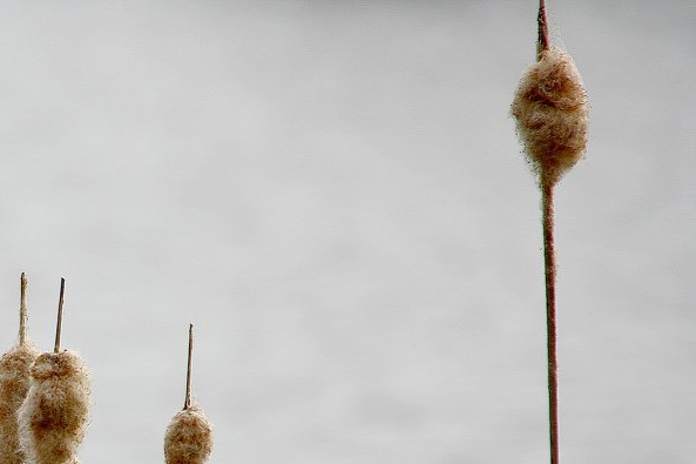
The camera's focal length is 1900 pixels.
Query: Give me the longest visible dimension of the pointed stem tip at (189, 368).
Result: Roughly 4.7 cm.
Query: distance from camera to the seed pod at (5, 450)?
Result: Roughly 109.2 cm.
